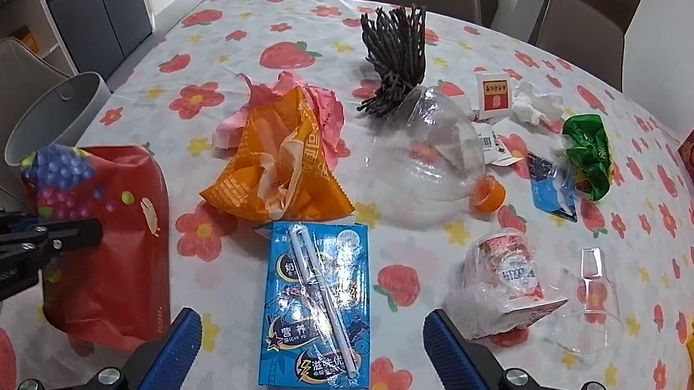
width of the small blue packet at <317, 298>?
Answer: 6.2 centimetres
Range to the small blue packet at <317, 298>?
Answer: 18.2 centimetres
